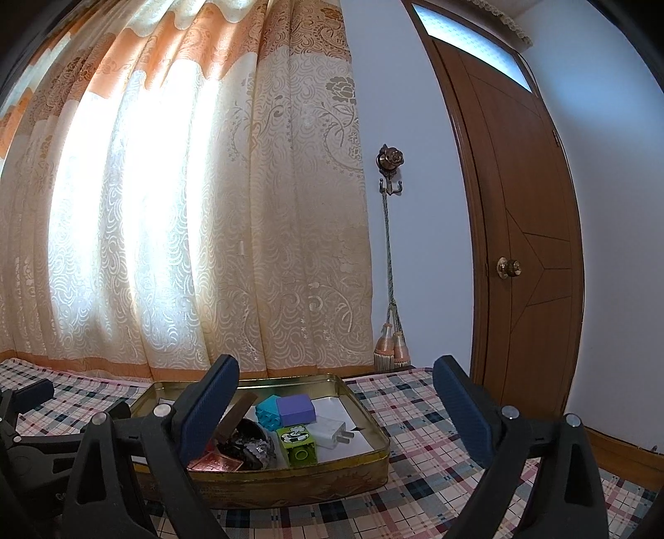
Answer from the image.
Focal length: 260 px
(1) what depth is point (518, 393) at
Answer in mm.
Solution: 684mm from the camera.
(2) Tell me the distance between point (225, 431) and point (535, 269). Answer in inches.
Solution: Around 37.5in.
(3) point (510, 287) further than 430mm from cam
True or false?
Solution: True
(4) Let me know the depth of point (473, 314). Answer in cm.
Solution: Close to 62.1cm.
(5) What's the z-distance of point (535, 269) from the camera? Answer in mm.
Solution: Maybe 680mm.
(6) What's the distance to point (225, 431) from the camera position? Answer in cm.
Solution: It's roughly 20.6cm from the lens.
